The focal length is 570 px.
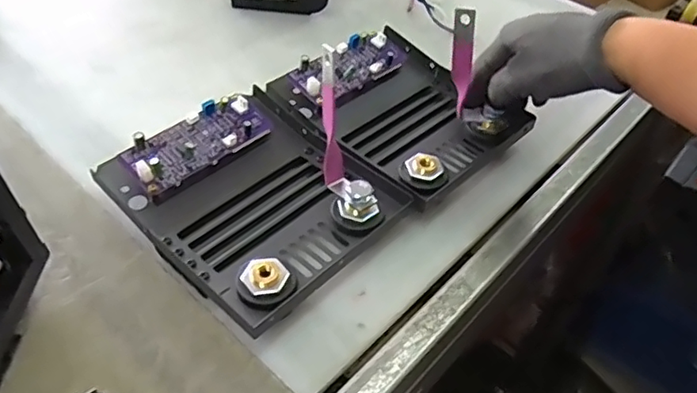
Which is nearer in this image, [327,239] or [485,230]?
[327,239]

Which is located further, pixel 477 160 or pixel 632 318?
pixel 632 318

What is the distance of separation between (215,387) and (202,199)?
14.6cm

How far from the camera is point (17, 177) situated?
44.6cm

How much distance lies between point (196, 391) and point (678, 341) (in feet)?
3.01

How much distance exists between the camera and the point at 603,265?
1031 millimetres

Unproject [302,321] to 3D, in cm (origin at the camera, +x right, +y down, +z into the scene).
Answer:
(-3.0, 8.2, 37.6)

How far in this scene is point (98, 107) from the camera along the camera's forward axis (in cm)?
51.1

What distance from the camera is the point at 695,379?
981 mm

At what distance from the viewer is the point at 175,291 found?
0.38 meters

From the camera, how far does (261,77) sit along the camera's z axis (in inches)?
21.64

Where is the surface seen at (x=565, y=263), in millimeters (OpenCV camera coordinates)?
(404, 124, 1069)

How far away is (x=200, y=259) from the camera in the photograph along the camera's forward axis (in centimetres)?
38.6

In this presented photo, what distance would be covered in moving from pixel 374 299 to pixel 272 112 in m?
0.19

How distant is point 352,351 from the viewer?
363 millimetres

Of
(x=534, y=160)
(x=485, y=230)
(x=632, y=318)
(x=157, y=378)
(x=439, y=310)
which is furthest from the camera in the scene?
(x=632, y=318)

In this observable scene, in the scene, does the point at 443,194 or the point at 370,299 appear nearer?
the point at 370,299

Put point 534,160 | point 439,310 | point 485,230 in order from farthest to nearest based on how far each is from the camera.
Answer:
1. point 534,160
2. point 485,230
3. point 439,310

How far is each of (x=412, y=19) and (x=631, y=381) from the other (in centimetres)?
81.3

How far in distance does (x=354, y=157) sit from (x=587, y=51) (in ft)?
0.57

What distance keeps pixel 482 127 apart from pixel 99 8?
1.452 feet

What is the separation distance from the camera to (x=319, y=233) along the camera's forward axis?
0.41m

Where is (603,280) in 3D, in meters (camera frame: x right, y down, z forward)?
(0.462, 0.151, 1.039)
